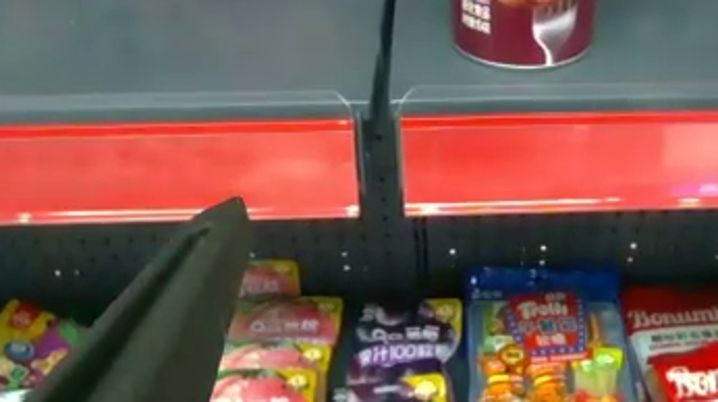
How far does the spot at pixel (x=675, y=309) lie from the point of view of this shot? 652 mm.
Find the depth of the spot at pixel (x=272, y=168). 270 mm.
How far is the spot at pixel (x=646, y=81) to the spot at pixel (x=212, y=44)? 193 mm.
